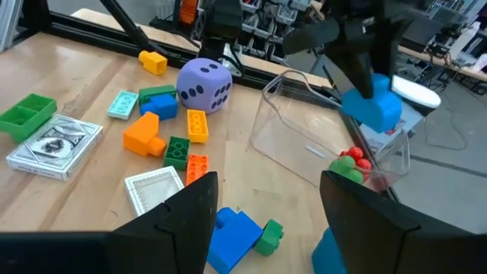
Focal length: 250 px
Compared with the orange brick at pixel 142,143, does the purple die at pixel 203,84 have more room between it and the photo's top edge?
A) yes B) no
B)

If the camera panned right, would the orange brick at pixel 142,143's distance from the centre of the view grow?
A) yes B) no
A)

